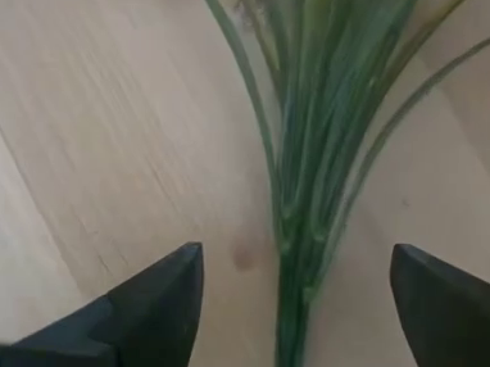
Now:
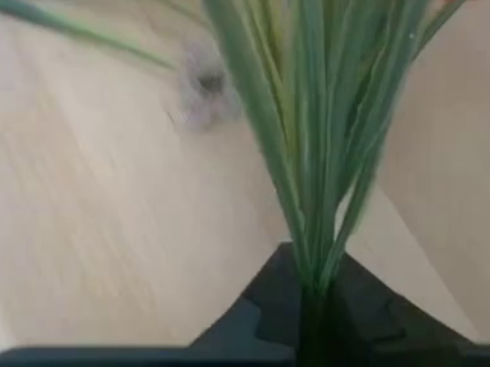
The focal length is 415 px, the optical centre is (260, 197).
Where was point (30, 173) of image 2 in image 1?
[47, 37]
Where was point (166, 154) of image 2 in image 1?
[198, 23]
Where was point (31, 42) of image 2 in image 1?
out of view
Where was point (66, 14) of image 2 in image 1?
out of view
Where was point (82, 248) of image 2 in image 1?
[109, 120]
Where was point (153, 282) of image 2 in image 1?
[185, 158]
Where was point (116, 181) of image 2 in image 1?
[143, 50]
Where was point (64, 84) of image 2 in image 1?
out of view
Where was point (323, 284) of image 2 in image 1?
on the gripper
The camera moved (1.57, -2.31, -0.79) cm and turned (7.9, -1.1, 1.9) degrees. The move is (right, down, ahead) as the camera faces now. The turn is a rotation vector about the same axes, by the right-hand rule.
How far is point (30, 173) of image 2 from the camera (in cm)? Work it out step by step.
Match in image 1: (47, 37)
Lens distortion: small
Corrected for the turn = (47, 37) rotated by (-7.9, 1.1, -1.9) degrees = (61, 107)
Disparity in y = 107 − 173 = -66 px
Pixels from centre = 107 − 197 = -90 px
Depth = (focal length × move down − pixels from centre × move ahead) ÷ disparity = (415 × (-2.31) − (-90) × (-0.79)) ÷ (-66) = (-958.65 − 71.1) ÷ (-66) = -1029.75 ÷ (-66) = 15.6 cm
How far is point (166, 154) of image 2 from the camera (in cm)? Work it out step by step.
Match in image 1: (198, 23)
Lens distortion: small
Corrected for the turn = (198, 23) rotated by (-7.9, 1.1, -1.9) degrees = (204, 89)
Disparity in y = 89 − 154 = -65 px
Pixels from centre = 89 − 197 = -108 px
Depth = (focal length × move down − pixels from centre × move ahead) ÷ disparity = (415 × (-2.31) − (-108) × (-0.79)) ÷ (-65) = (-958.65 − 85.32) ÷ (-65) = -1043.97 ÷ (-65) = 16.1 cm
